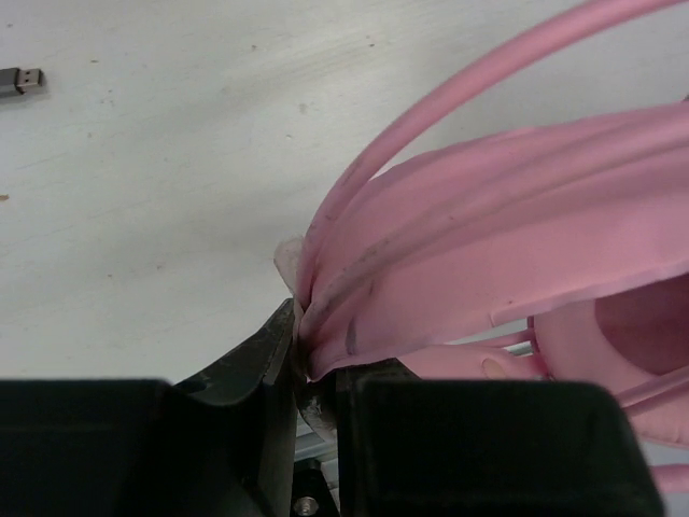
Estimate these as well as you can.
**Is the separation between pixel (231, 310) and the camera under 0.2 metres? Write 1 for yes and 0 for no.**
0

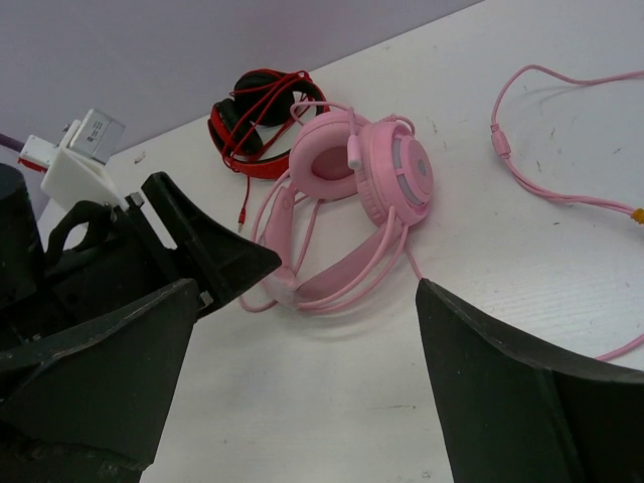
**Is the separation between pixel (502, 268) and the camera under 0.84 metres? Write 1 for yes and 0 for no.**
1

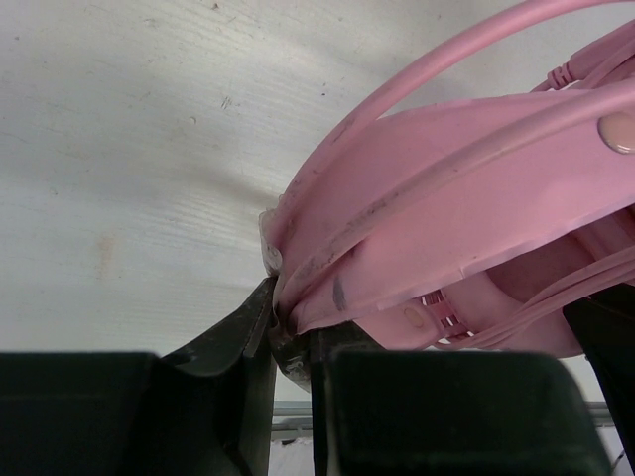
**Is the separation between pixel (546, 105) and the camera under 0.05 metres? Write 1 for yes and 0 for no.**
0

